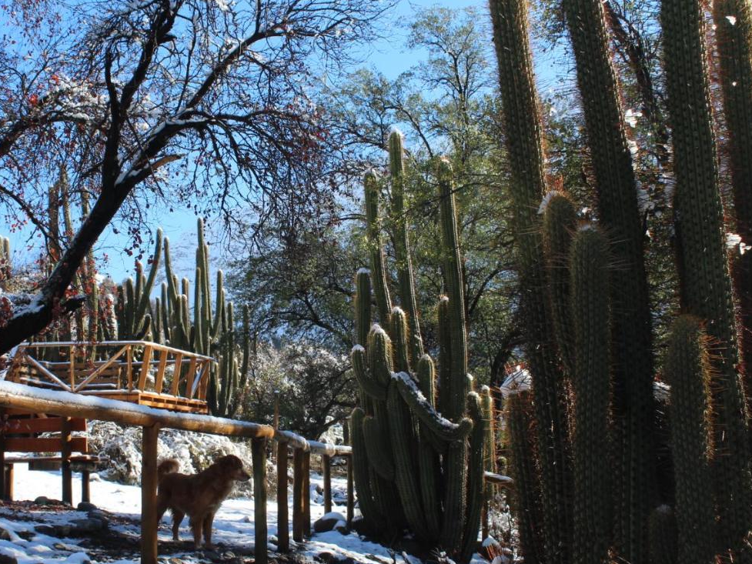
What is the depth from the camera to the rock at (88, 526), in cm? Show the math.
Edges: (71, 528), (108, 524)
Physical size parallel to the image plane ≈ 31.0 cm
Apparent size = √((108 - 71)² + (528 - 524)²) = 37 px
Focal length ≈ 840 px
Distance = focal length · physical size / apparent size = 840 · 31.0 / 37 = 703.8 cm
